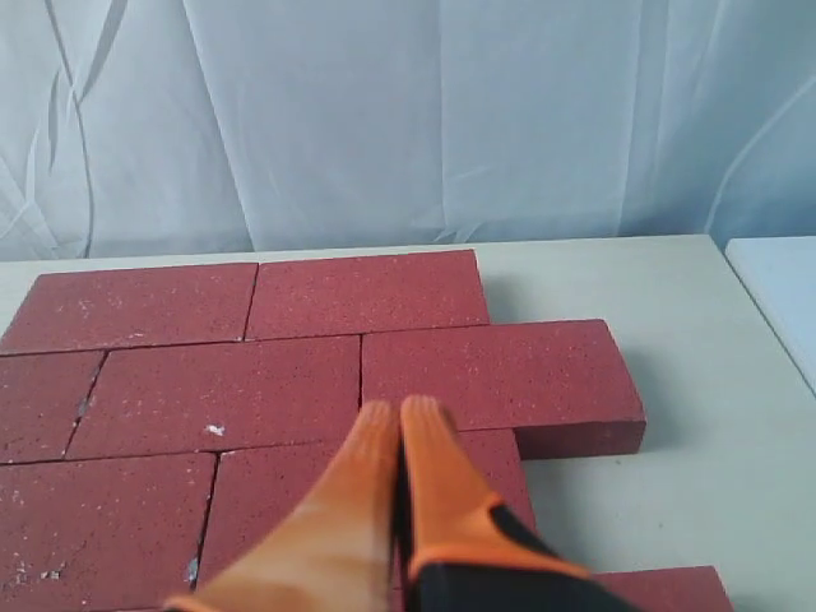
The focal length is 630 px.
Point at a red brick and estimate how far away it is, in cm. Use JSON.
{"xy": [417, 290], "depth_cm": 64.3}
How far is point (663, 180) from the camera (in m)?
0.75
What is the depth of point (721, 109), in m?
0.69
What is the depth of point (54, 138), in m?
0.71
